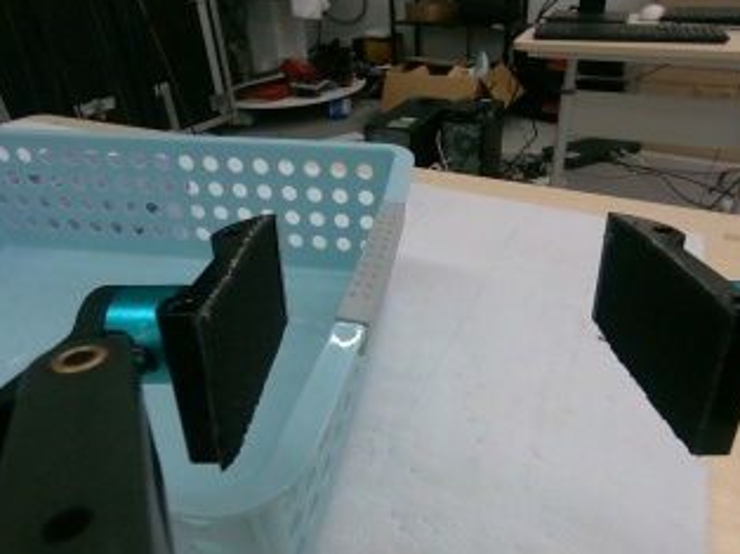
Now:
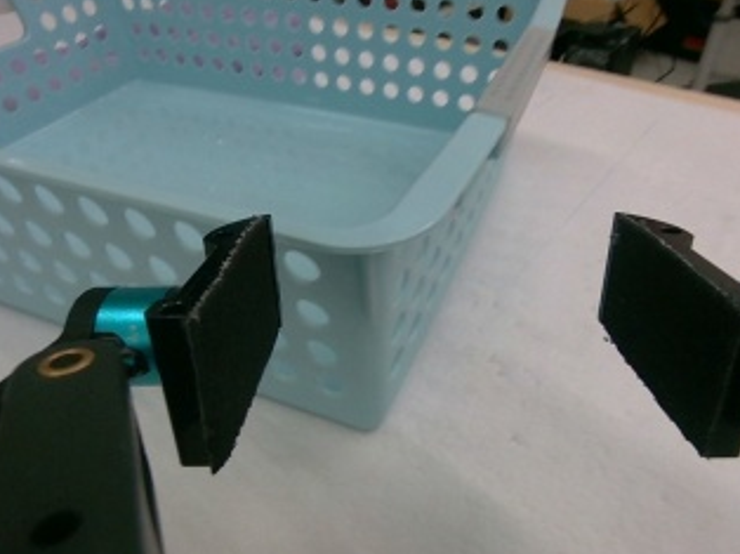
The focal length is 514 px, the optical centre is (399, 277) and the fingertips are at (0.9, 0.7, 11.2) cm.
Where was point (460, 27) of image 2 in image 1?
[327, 182]
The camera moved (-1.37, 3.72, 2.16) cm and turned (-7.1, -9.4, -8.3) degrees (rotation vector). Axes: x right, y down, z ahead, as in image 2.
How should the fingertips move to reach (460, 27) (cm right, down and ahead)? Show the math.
In image 1: (327, 182)
Lens distortion: small
Without the rotation = (327, 182) rotated by (7.1, 9.4, 8.3) degrees = (430, 112)
Disparity in y = 112 − 27 = 85 px
Pixels from centre = 112 − 277 = -165 px
Depth = (focal length × move down − pixels from centre × move ahead) ÷ disparity = (514 × 3.72 − (-165) × 2.16) ÷ 85 = (1912.08 − (-356.4)) ÷ 85 = 2268.48 ÷ 85 = 26.7 cm
Right of the camera = (x − centre x) × depth ÷ focal length = (460 − 399) × 26.7 ÷ 514 = 3.2 cm
Down from the camera = (y − centre y) × depth ÷ focal length = (27 − 277) × 26.7 ÷ 514 = -13.0 cm
From the fingertips = (right, down, depth) − fingertips = (3.2, -13.0, 26.7) − (0.9, 0.7, 11.2) = (2.3, -13.7, 15.5) cm
Between the fingers? no
